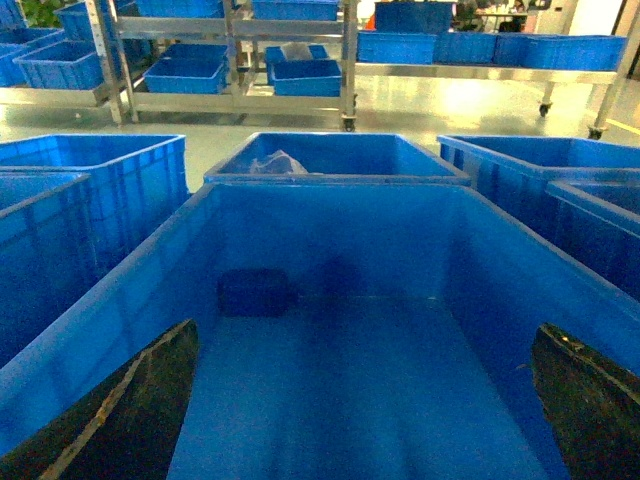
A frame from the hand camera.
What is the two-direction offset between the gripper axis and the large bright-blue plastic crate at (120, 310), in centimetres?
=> left 13.4 centimetres, down 8.4 centimetres
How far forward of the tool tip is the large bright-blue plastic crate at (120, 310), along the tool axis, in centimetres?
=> 11.6 centimetres
